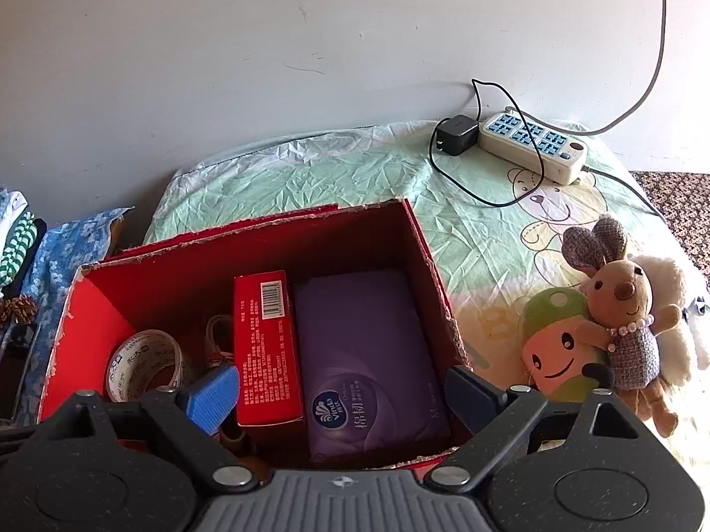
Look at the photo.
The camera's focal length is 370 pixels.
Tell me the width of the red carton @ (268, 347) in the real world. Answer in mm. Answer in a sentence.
The real-world width of the red carton @ (268, 347) is close to 47 millimeters.

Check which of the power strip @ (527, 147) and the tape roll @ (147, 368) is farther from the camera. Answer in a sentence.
Looking at the power strip @ (527, 147) and the tape roll @ (147, 368), the one further back is the power strip.

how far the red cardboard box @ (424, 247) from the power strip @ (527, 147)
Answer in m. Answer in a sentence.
The power strip @ (527, 147) lies at a distance from the red cardboard box @ (424, 247) of about 0.351 meters.

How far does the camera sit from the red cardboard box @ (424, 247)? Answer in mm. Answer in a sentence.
The red cardboard box @ (424, 247) appears at a camera distance of 247 millimeters.

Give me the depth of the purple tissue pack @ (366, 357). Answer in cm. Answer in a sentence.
The distance from the camera to the purple tissue pack @ (366, 357) is 26.4 centimeters.

